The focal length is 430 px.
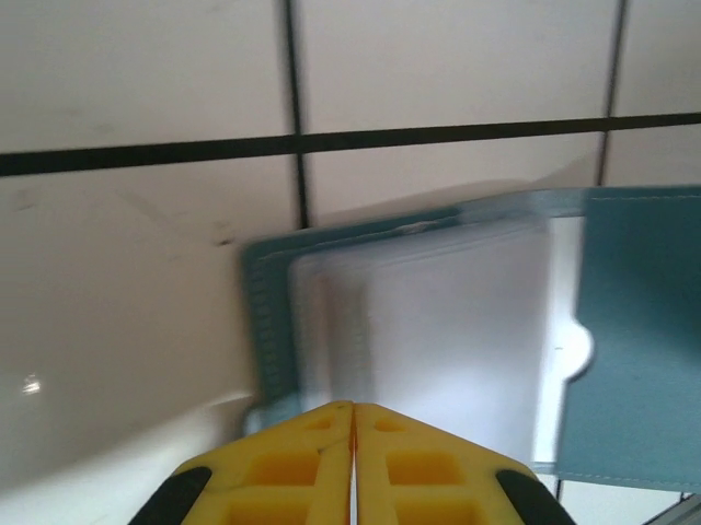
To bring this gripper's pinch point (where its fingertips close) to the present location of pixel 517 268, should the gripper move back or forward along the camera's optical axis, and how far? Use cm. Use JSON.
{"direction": "forward", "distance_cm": 2.5}

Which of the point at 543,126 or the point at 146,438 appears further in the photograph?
the point at 543,126

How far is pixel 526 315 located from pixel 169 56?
0.11 metres

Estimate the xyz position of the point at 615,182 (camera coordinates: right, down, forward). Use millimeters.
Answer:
(87, -27, 141)

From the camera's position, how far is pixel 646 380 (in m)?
0.14

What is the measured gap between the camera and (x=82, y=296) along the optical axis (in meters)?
0.08

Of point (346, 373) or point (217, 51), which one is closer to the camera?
point (217, 51)

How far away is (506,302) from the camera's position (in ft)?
0.39

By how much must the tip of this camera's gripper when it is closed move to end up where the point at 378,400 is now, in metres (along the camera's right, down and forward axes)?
(0.006, 0.000, 0.014)

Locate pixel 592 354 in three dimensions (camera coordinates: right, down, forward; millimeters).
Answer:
(77, 28, 136)

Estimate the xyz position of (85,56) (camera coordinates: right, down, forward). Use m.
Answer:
(-0.045, -0.036, 0.074)

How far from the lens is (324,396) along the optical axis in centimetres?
10.9

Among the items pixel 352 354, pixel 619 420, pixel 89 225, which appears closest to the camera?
pixel 89 225

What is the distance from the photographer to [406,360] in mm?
108

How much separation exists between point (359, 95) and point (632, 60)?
9.3cm

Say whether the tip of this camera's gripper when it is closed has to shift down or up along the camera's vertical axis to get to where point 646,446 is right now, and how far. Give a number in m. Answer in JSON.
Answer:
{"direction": "down", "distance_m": 0.027}

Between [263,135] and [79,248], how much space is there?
42 millimetres

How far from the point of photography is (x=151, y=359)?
93 millimetres

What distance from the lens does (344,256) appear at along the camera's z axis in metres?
0.10

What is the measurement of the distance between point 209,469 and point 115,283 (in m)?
0.04

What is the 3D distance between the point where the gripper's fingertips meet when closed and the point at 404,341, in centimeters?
2.3

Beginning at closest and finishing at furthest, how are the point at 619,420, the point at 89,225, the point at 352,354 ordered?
1. the point at 89,225
2. the point at 352,354
3. the point at 619,420

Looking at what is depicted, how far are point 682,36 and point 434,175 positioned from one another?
3.95 inches

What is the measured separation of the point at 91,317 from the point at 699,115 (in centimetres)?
19.5

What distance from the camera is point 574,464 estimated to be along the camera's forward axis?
151 mm

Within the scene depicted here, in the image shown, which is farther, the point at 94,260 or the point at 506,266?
the point at 506,266

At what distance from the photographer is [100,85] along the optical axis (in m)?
0.08
